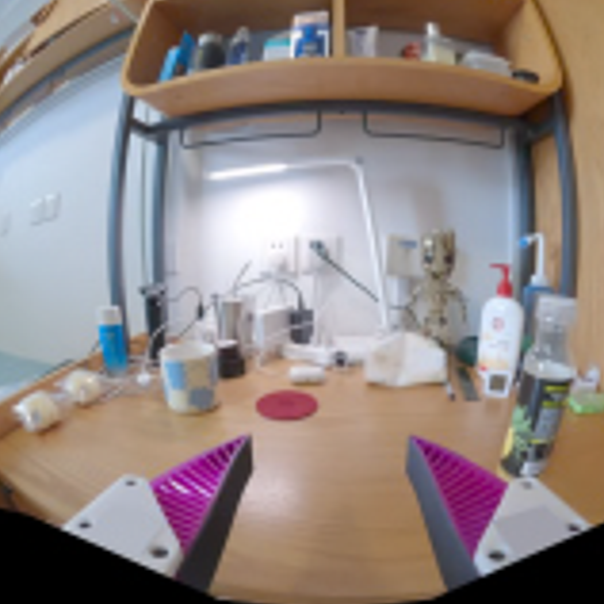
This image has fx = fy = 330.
From the viewpoint of this shot, is the small blue bottle seen at (x=112, y=338) under 0.2 metres away? Reply YES or NO. -> NO
i need the depth for the wooden shelf seen at (x=326, y=82)
Use meters. Digits only. -> 0.484
Report the depth value at the small round red disc seen at (x=292, y=410). Use meters. Digits only. -> 0.441
What is the depth value of the wooden desk seen at (x=319, y=514) (meters)? Digits only. -> 0.247
Distance of the crumpled white cloth seen at (x=395, y=357) from camera < 0.3 metres? Reply YES or NO. -> NO
Work out how far the red cap seen at (x=502, y=284) is from the camera's viewpoint. Use meters. Digits only. -> 0.476
